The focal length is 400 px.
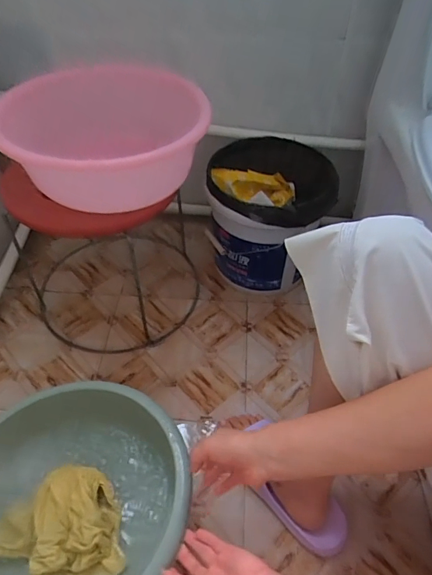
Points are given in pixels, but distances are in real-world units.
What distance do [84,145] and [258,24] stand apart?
434 mm

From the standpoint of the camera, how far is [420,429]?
35.9 cm

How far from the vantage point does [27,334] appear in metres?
0.85

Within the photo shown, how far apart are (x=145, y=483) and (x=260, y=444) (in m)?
0.26

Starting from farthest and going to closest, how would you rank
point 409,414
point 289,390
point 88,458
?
point 289,390 > point 88,458 > point 409,414

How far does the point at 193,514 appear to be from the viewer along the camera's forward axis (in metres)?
0.62

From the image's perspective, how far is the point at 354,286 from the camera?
392mm

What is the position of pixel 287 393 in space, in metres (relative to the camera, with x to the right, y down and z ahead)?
(0.139, 0.208, 0.771)

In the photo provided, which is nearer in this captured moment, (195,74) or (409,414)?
(409,414)

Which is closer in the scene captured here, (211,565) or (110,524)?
(211,565)

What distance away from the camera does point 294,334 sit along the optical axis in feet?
2.83

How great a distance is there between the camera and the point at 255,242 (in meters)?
0.81

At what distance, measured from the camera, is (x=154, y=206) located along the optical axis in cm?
65.5

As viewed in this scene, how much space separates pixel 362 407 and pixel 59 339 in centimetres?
64.9

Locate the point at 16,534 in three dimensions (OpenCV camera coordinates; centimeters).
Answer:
(-28.7, 35.6, 56.5)

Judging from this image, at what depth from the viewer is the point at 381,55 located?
1.10m

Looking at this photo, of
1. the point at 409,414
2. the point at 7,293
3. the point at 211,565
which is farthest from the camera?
the point at 7,293

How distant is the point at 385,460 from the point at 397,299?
15.6 cm

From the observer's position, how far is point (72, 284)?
965mm

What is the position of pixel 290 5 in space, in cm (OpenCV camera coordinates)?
(13.9, -52.7, 77.4)

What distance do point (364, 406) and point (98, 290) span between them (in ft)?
2.30

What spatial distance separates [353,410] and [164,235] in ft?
2.54

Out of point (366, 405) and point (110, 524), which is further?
point (110, 524)
